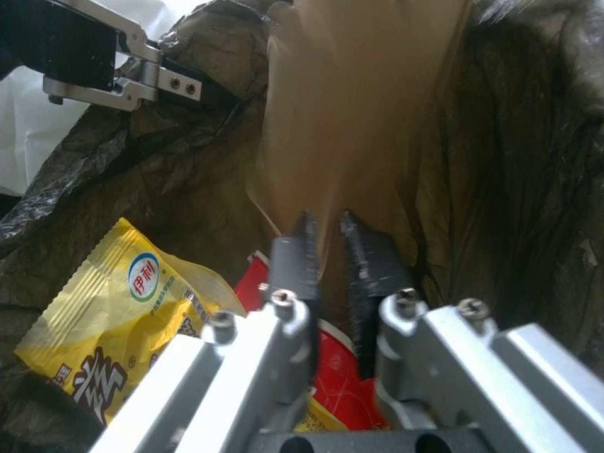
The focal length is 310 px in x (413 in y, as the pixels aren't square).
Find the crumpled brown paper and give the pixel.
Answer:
(352,107)

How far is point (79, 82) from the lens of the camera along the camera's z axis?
0.185 metres

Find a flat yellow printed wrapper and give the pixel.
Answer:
(120, 302)

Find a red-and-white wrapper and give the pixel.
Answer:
(333, 377)

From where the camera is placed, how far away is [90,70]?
7.29 inches

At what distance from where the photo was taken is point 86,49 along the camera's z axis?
180 millimetres

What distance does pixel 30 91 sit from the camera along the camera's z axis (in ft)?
0.881
